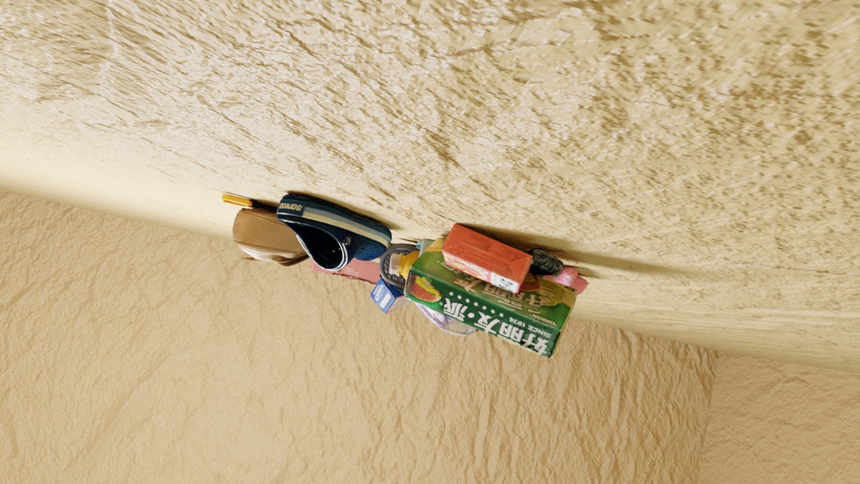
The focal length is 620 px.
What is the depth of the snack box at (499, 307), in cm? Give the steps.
Opposite edges: (413, 262), (563, 324)
Physical size across the view ≈ 24.6 cm
Size in pixels = √((563 - 413)² + (324 - 262)²) = 162 px
Depth = focal length × physical size / size in pixels = 620 × 24.6 / 162 = 94.1 cm
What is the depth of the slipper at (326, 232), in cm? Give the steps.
Opposite edges: (276, 209), (385, 252)
Physical size across the view ≈ 18.0 cm
Size in pixels = √((385 - 276)² + (252 - 209)²) = 117 px
Depth = focal length × physical size / size in pixels = 620 × 18.0 / 117 = 95.4 cm
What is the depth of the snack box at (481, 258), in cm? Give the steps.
Opposite edges: (444, 241), (526, 276)
Physical size across the view ≈ 12.4 cm
Size in pixels = √((526 - 444)² + (276 - 241)²) = 89 px
Depth = focal length × physical size / size in pixels = 620 × 12.4 / 89 = 86.4 cm
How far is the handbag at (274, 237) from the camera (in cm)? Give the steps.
Opposite edges: (233, 241), (307, 255)
Physical size across the view ≈ 13.8 cm
Size in pixels = √((307 - 233)² + (255 - 241)²) = 75 px
Depth = focal length × physical size / size in pixels = 620 × 13.8 / 75 = 114.1 cm
